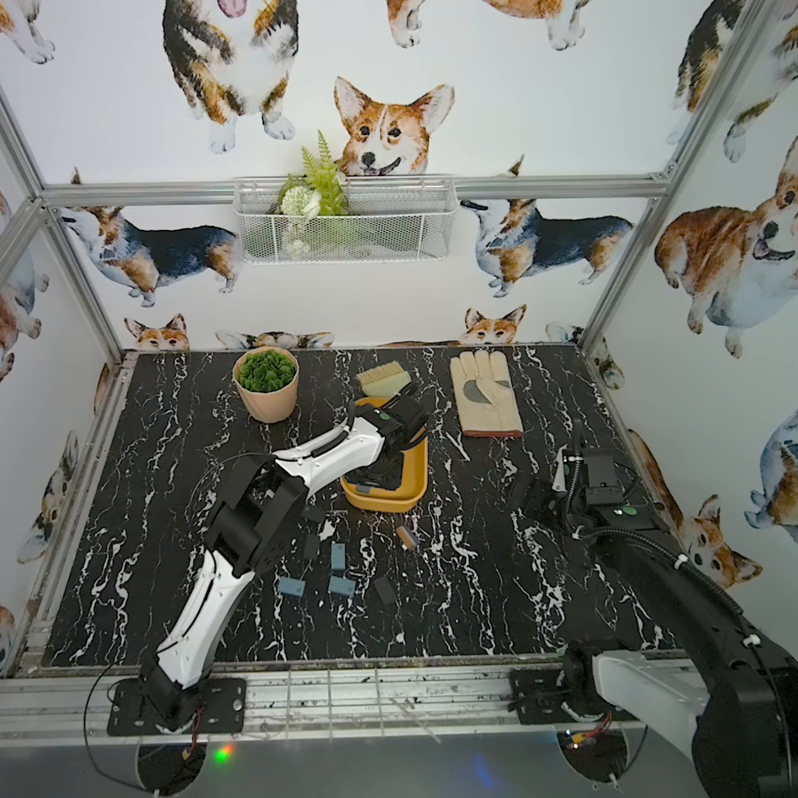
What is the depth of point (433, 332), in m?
1.255
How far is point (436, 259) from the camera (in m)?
0.935
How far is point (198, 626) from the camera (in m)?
0.618
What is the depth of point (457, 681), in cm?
78.5
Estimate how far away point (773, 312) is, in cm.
76.2
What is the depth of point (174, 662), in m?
0.638
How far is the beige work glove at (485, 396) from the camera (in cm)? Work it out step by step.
Opposite edges: (458, 401), (512, 390)
True size ≈ 12.9 cm
Size in the image = sqrt((512 - 458)^2 + (401 - 390)^2) = 55 px
Focal length ≈ 500 px
Distance = focal length * true size / size in the image = 500 * 12.9 / 55 = 117.3 cm
